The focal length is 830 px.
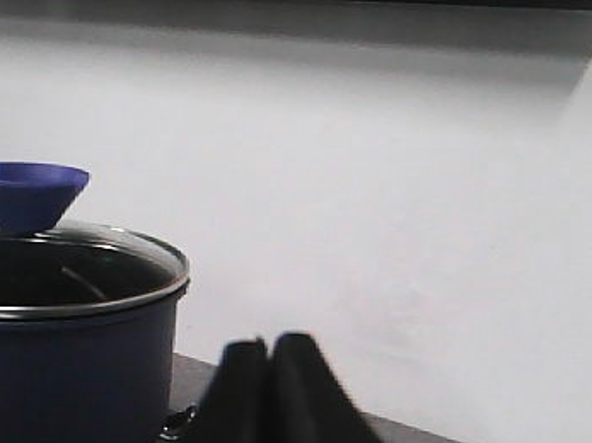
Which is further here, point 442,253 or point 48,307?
point 442,253

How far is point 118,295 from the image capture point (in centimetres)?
39.0

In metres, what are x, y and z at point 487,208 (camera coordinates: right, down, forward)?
(0.135, -0.009, 0.593)

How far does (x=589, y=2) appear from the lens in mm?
479

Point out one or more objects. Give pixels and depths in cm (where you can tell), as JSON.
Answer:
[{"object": "pot", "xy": [5, 387], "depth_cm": 35.8}, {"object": "blue knob", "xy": [28, 196], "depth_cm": 40.8}, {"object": "glass lid", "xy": [14, 268]}]

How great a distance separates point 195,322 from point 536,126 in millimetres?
336

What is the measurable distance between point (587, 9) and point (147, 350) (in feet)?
1.025

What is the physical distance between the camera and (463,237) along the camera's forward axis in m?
0.604

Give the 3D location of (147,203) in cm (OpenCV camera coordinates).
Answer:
(-13.2, -1.6, 74.0)

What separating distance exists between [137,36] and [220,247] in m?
0.200

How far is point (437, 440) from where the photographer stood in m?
0.612

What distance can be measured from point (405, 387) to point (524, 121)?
22.0 cm

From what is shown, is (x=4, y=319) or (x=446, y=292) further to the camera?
(x=446, y=292)

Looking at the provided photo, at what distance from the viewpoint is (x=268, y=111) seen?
0.668m

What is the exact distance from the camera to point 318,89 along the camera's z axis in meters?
0.643

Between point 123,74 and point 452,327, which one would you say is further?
point 123,74

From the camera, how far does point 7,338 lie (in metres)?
0.353

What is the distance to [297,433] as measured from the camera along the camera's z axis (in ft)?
0.286
